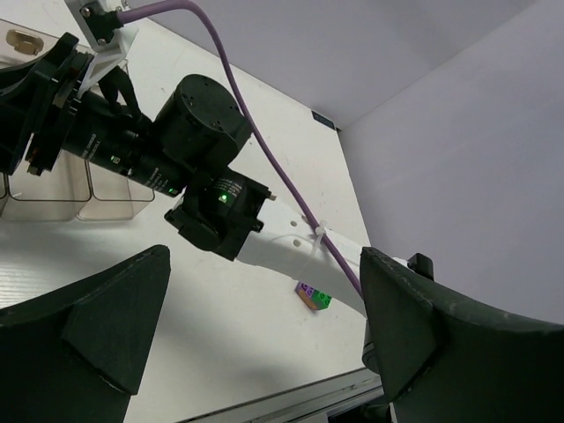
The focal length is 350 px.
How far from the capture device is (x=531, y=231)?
2.444 ft

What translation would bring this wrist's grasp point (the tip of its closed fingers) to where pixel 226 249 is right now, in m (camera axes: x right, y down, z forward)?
(-0.044, 0.018, 0.195)

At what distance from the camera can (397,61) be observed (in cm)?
89.8

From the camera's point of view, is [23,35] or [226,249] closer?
[226,249]

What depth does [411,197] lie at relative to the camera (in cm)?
94.6

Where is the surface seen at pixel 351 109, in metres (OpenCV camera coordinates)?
(0.231, -0.321, 1.053)

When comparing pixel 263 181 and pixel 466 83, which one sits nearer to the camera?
pixel 263 181

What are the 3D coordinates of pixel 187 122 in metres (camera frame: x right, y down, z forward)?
(-0.068, -0.071, 0.267)

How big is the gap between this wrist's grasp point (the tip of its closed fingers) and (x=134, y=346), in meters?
0.061

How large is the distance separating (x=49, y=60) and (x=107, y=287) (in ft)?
0.767

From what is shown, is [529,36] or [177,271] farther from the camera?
[529,36]

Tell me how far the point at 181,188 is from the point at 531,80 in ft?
2.834

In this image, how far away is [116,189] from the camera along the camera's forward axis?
1.587 ft

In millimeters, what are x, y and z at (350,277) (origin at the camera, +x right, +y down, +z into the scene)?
(73, 61, 337)

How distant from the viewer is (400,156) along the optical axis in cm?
98.5

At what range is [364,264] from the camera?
14.0 centimetres

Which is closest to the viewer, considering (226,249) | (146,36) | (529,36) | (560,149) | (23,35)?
(226,249)

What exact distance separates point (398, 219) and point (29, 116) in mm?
887

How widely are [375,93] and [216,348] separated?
837 millimetres

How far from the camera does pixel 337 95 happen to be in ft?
3.231

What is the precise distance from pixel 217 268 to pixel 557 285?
0.691m

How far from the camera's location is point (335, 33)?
783 millimetres

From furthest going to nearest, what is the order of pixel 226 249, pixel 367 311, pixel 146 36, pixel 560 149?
pixel 560 149, pixel 146 36, pixel 226 249, pixel 367 311

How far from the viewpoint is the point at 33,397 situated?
6.9cm

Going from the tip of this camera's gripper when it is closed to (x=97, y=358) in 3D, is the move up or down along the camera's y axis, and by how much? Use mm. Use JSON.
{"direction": "down", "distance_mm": 21}

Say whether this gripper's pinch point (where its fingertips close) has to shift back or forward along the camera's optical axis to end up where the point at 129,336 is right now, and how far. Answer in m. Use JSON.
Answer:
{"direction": "back", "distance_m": 0.039}

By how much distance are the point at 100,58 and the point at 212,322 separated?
1.239 feet
